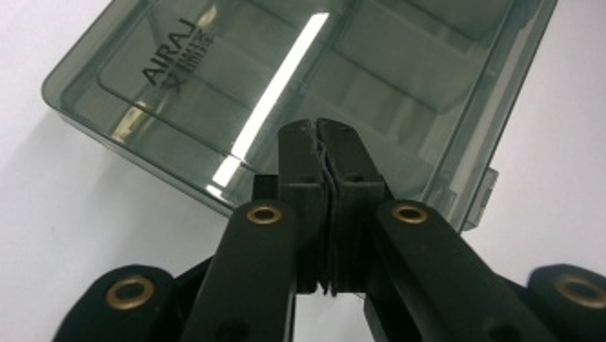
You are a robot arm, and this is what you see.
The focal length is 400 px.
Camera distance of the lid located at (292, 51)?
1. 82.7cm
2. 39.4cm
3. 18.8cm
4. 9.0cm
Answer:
3. 18.8cm
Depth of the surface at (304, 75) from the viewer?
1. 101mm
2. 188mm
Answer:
2. 188mm
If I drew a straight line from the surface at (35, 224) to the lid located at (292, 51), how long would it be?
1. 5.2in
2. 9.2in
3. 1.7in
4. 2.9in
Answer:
1. 5.2in
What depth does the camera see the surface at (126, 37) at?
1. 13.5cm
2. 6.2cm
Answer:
1. 13.5cm
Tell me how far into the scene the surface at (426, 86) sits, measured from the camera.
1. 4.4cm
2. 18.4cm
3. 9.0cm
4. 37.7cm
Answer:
2. 18.4cm
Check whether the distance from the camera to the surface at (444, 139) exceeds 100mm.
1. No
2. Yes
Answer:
2. Yes
